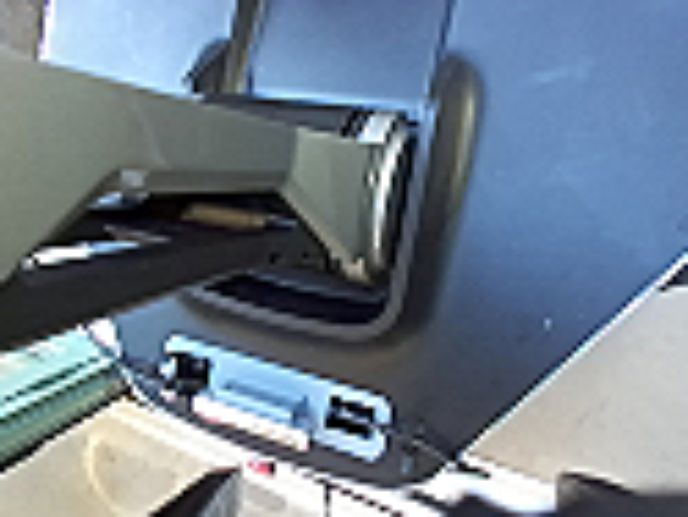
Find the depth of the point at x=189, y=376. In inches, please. around 18.5 inches
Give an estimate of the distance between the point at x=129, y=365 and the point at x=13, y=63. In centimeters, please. around 44.0 centimeters
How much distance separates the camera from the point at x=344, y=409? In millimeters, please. around 413 millimeters
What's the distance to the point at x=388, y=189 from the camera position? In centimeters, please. around 31.6 centimeters
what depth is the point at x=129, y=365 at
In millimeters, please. around 494 millimeters
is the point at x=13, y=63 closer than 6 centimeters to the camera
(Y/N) N
